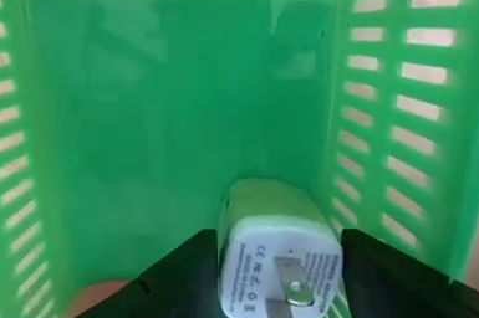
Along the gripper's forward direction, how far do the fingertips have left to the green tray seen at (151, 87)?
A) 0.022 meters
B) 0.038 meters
A) 0.022 meters
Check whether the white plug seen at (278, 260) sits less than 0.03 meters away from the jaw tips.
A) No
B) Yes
B) Yes
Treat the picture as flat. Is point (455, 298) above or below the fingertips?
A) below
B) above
A) below
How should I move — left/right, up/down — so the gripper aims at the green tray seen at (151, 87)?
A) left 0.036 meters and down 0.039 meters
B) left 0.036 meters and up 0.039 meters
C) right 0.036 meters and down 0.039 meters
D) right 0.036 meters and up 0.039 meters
B) left 0.036 meters and up 0.039 meters
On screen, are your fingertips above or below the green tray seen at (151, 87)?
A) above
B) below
B) below
